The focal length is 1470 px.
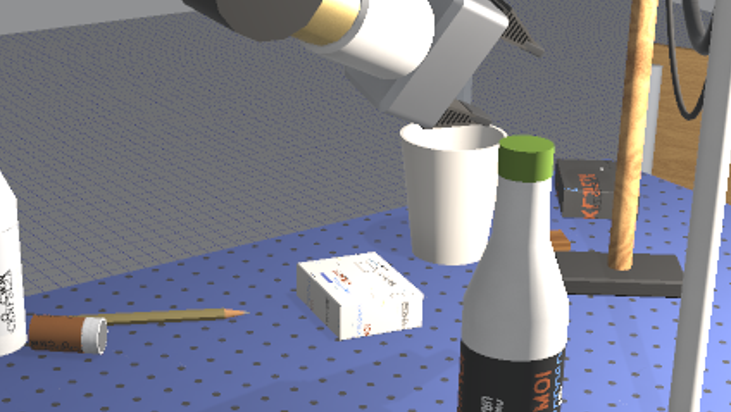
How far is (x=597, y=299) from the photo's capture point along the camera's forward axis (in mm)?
1170

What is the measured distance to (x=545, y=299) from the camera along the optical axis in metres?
0.798

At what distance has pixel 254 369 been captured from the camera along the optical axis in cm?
104.0

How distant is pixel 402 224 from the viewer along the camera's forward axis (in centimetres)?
131.6
